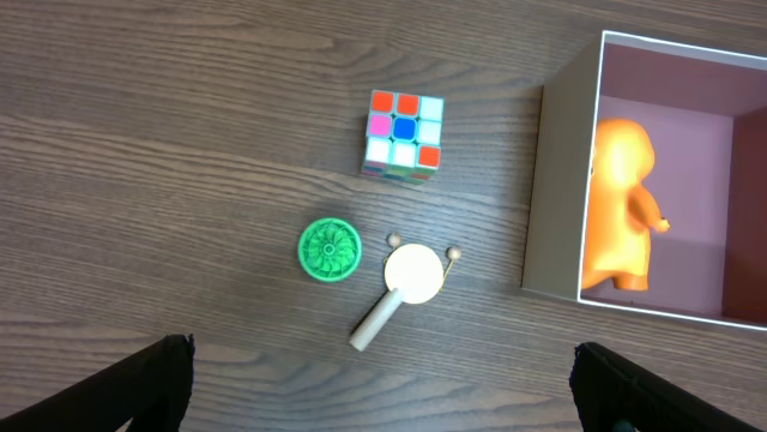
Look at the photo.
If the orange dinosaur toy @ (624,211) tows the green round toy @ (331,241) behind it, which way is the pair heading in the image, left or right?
Right
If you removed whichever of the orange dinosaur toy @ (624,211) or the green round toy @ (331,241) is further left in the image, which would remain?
The orange dinosaur toy
